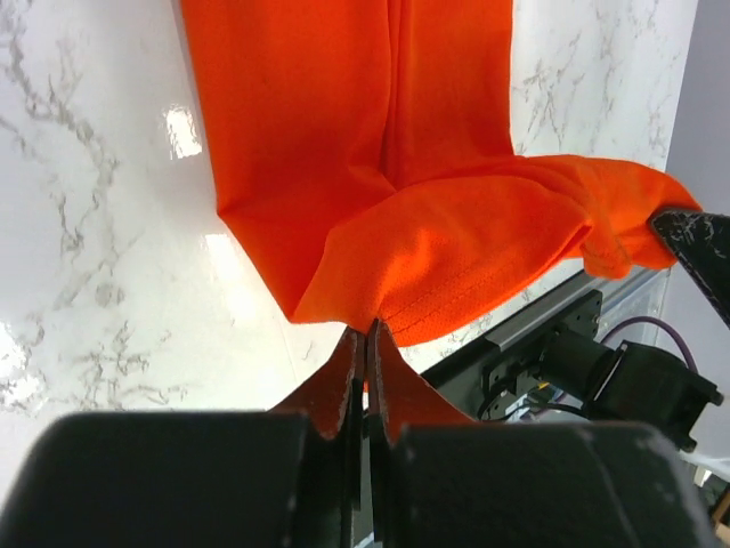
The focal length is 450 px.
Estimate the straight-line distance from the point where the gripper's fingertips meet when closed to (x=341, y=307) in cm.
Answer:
1.2

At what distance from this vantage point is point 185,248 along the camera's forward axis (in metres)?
0.231

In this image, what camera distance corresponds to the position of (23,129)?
0.177 metres

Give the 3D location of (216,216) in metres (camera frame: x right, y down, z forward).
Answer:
(-0.082, -0.031, 0.235)

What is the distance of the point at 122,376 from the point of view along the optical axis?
23.3 centimetres

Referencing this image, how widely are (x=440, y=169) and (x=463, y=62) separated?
0.235 ft

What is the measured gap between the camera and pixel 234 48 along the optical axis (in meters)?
0.208

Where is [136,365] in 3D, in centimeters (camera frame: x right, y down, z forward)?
(-12.5, 4.8, 23.6)

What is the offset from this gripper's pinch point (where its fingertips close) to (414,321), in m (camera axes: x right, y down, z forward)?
(0.017, -0.002, 0.009)

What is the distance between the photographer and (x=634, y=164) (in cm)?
22.0

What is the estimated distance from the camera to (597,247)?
0.202m

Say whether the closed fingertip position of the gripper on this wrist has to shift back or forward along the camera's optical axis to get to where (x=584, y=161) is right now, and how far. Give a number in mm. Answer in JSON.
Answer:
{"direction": "forward", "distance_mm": 56}

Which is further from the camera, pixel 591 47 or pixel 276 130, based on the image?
pixel 591 47

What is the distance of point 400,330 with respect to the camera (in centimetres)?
15.6

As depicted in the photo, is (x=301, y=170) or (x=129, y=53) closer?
(x=129, y=53)

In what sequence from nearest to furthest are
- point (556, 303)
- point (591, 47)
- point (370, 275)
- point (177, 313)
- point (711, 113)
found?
1. point (370, 275)
2. point (177, 313)
3. point (591, 47)
4. point (556, 303)
5. point (711, 113)

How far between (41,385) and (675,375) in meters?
0.452

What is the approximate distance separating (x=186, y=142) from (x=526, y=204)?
6.29 inches

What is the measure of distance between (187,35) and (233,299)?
0.441 ft

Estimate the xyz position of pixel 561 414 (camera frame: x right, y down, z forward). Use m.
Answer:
(0.229, 0.167, 0.534)

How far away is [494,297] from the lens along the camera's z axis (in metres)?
0.163

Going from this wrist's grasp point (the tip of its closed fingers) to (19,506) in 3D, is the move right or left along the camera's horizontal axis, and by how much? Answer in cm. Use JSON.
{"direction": "left", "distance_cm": 2.3}

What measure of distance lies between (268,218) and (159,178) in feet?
0.183

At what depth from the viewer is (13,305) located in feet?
0.639

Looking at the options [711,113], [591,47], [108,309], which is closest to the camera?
[108,309]

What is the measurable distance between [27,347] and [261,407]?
0.446 feet

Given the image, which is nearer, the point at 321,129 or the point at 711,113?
the point at 321,129
